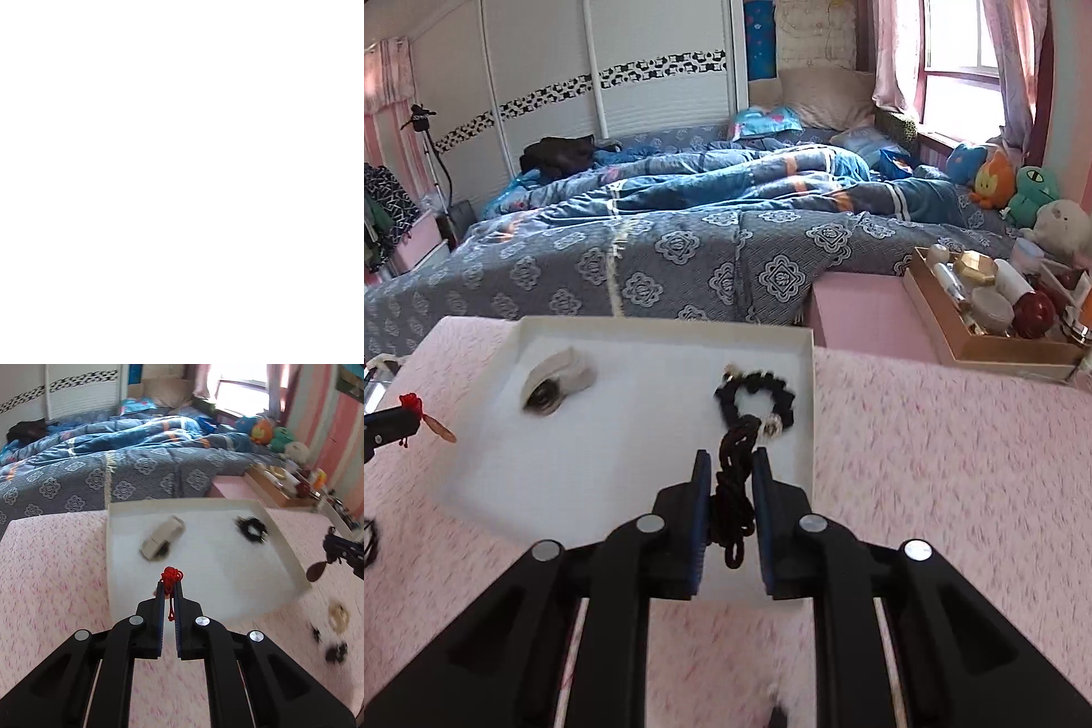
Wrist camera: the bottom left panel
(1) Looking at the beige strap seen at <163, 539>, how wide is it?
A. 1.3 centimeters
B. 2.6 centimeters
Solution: B
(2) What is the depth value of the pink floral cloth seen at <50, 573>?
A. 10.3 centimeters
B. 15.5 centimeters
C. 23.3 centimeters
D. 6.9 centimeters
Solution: C
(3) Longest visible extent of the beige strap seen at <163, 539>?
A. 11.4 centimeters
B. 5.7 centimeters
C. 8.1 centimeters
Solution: C
